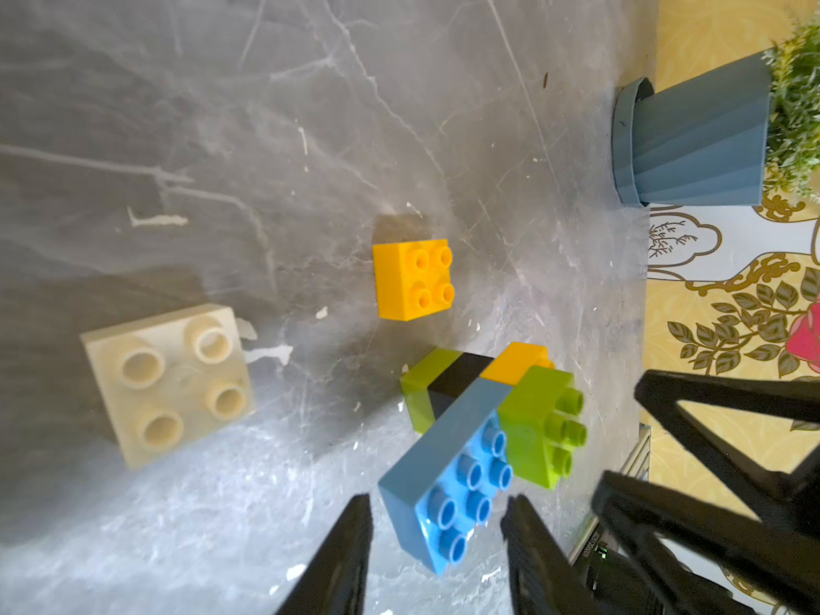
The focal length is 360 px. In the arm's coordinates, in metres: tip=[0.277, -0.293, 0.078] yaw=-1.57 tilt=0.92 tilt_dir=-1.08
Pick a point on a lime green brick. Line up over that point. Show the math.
Lime green brick: pixel (539, 409)
Going straight down, the gripper lands at: (298, 440)
Gap right in the image ≈ 0.057 m
Gap up in the image ≈ 0.013 m
Image right, in the arm's axes = (cos(yaw), sin(yaw)) = (cos(-1.57), sin(-1.57)) = (0.001, -1.000)
Image up, in the arm's axes = (-sin(yaw), cos(yaw)) = (1.000, 0.001)
Move = gap right × image right + gap up × image up = 0.057 × (0.001, -1.000) + 0.013 × (1.000, 0.001) = (0.013, -0.057) m
New position = tip + move = (0.277, -0.293) + (0.013, -0.057) = (0.290, -0.350) m
Length of the move = √(0.013² + (-0.057)²) = 0.058 m
Already lined up (within 0.02 m)? 0.058 ≥ 0.02, so no
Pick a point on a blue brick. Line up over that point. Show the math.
Blue brick: pixel (443, 483)
Going straight down, the gripper lands at: (298, 440)
Gap right in the image ≈ 0.021 m
Gap up in the image ≈ -0.005 m
Image right, in the arm's axes = (cos(yaw), sin(yaw)) = (cos(-1.57), sin(-1.57)) = (0.001, -1.000)
Image up, in the arm's axes = (-sin(yaw), cos(yaw)) = (1.000, 0.001)
Move = gap right × image right + gap up × image up = 0.021 × (0.001, -1.000) + (-0.005) × (1.000, 0.001) = (-0.005, -0.021) m
New position = tip + move = (0.277, -0.293) + (-0.005, -0.021) = (0.272, -0.314) m
Length of the move = √((-0.005)² + (-0.021)²) = 0.022 m
Already lined up (within 0.02 m)? 0.022 ≥ 0.02, so no
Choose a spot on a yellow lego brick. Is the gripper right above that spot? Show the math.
Yellow lego brick: pixel (411, 266)
Going straight down, the gripper lands at: (298, 440)
Gap right in the image ≈ 0.040 m
Gap up in the image ≈ 0.064 m
Image right, in the arm's axes = (cos(yaw), sin(yaw)) = (cos(-1.57), sin(-1.57)) = (0.001, -1.000)
Image up, in the arm's axes = (-sin(yaw), cos(yaw)) = (1.000, 0.001)
Move = gap right × image right + gap up × image up = 0.040 × (0.001, -1.000) + 0.064 × (1.000, 0.001) = (0.064, -0.040) m
New position = tip + move = (0.277, -0.293) + (0.064, -0.040) = (0.341, -0.333) m
Length of the move = √(0.064² + (-0.040)²) = 0.075 m
Lined up (within 0.02 m)? 0.075 ≥ 0.02, so no
